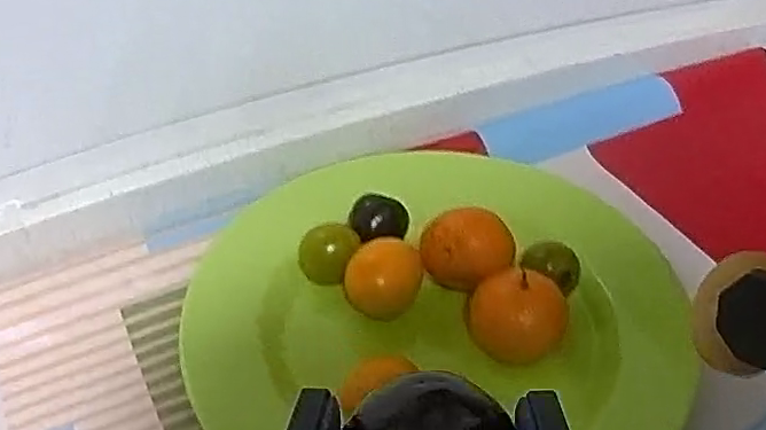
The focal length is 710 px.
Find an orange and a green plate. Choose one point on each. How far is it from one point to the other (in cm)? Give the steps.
Orange: at (514, 310), depth ≈ 27.5 cm
Green plate: at (265, 335), depth ≈ 28.9 cm
Difference in the image plane ≈ 10.3 cm
Depth difference = 28.9 − 27.5 = 1.4 cm
Distance = √(difference in the image plane² + depth difference²) = √(10.3² + 1.4²) = 10.4 cm
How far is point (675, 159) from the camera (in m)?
0.416
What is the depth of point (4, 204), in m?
0.290
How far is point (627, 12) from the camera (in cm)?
43.9
